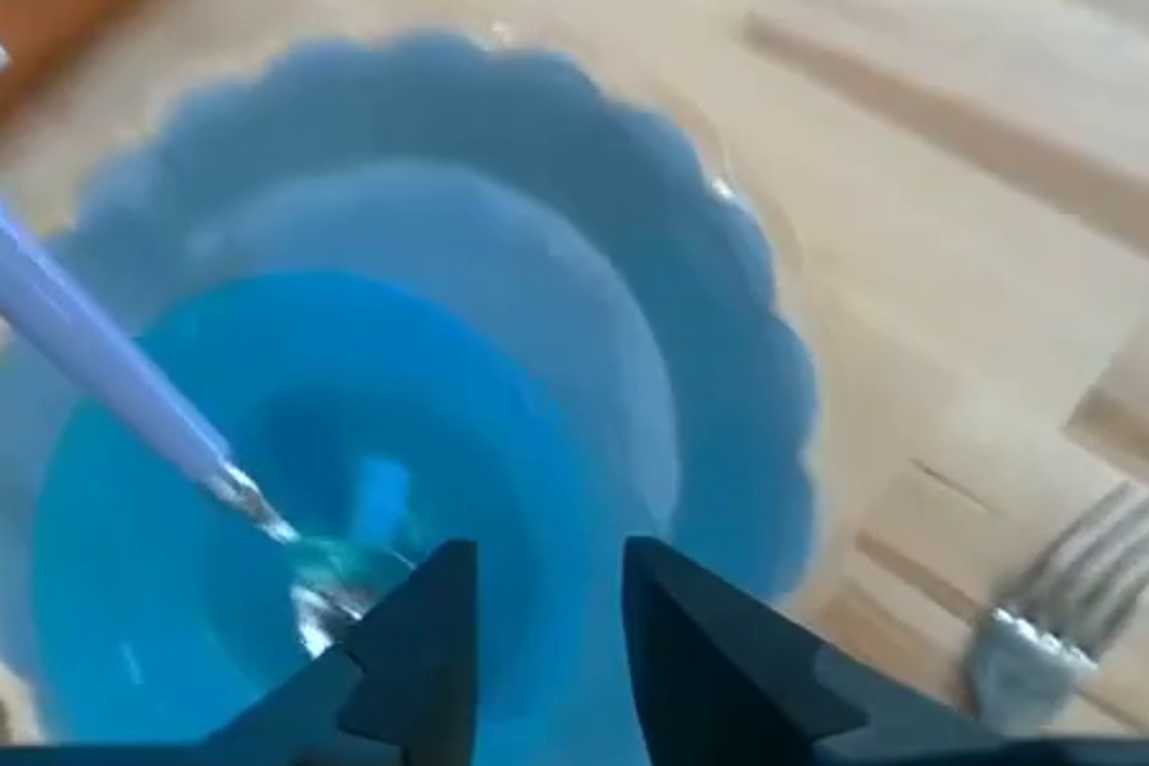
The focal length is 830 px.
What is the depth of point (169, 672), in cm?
22.5
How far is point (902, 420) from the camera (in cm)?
20.5
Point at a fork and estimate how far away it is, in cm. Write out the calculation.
Position in the image: (1048, 631)
Edges: (1033, 568), (1115, 640)
Apparent span = sqrt((1115 - 1033)^2 + (640 - 568)^2) = 109 px
Physical span: about 2.4 cm
Distance from the camera = focal length * physical span / apparent span = 830 * 2.4 / 109 = 18.3 cm
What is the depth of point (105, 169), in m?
0.248
